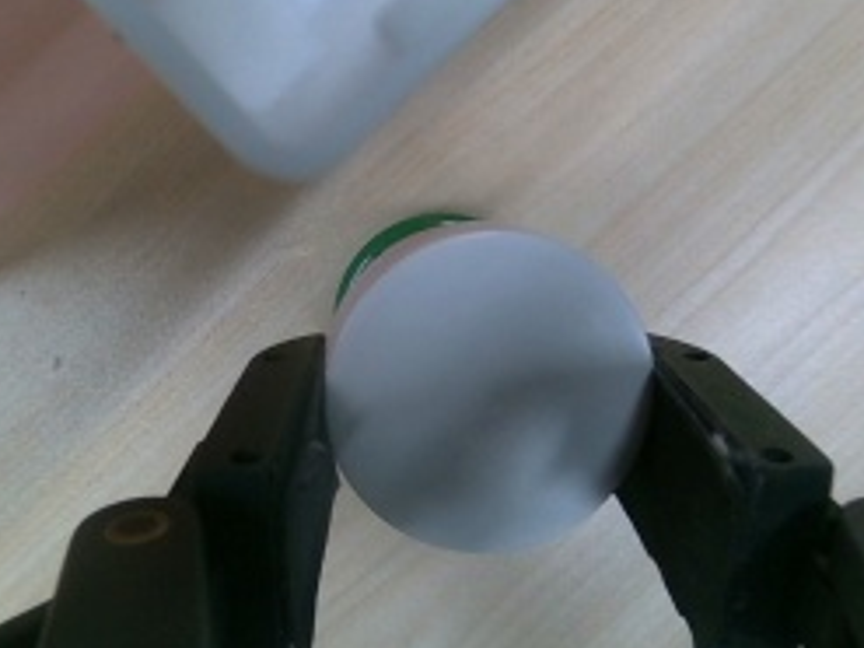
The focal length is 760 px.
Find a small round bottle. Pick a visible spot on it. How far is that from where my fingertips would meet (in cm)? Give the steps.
Where the fingertips would meet: pixel (470, 397), depth ≈ 11.4 cm
Small round bottle: pixel (487, 387), depth ≈ 9.1 cm
Ahead = object depth - fingertip depth = 9.1 - 11.4 = -2.3 cm
Right of the fingertips ≈ 0.0 cm
Down from the fingertips ≈ -0.3 cm
Straight-line distance = sqrt(ahead^2 + right^2 + down^2) = sqrt((-2.3)^2 + 0.0^2 + (-0.3)^2) = 2.3 cm
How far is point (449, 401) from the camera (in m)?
0.091
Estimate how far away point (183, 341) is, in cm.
14.6
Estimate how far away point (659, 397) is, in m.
0.091
